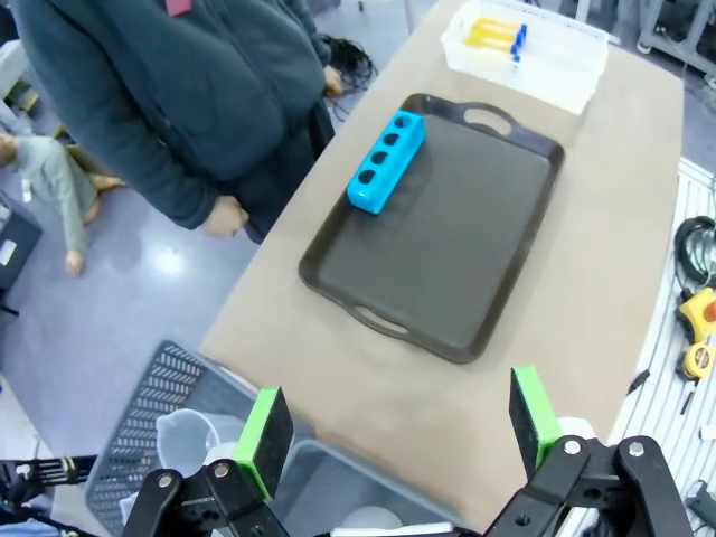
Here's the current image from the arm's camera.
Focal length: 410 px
The camera sees the spot at pixel (196, 293) at a depth of 1.7 metres.
Looking through the camera, the small blue rack at pixel (386, 162) is about 0.6 metres away.
Along the camera's viewing axis, the spot at pixel (177, 272) is 1.7 metres out.
As far as I can tell, the spot at pixel (336, 22) is 2.2 metres from the camera.
The distance between the lens and the spot at pixel (352, 398) is 0.5 metres.
In this image, the depth of the spot at pixel (429, 479) is roughly 0.5 metres.
The spot at pixel (113, 420) is at a depth of 1.5 metres.
The camera's distance to the spot at pixel (68, 424) comes out to 1.6 metres.
